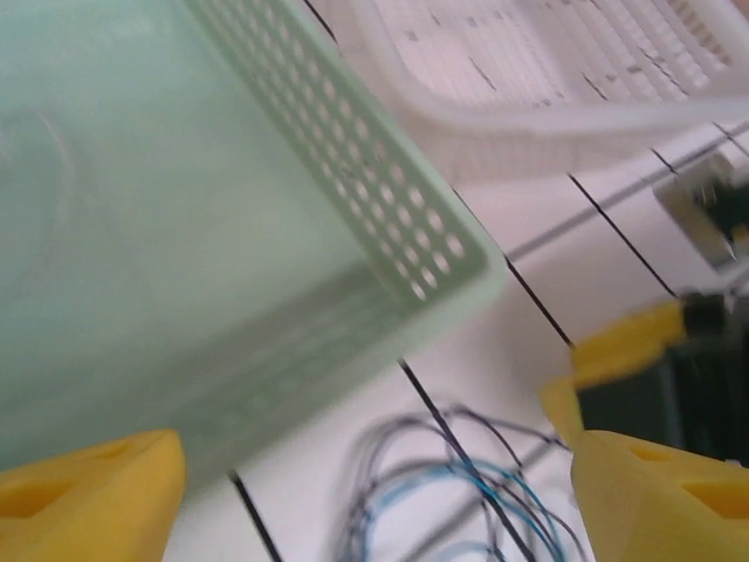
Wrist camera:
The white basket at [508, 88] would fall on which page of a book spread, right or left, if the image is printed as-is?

right

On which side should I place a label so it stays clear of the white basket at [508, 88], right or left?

left

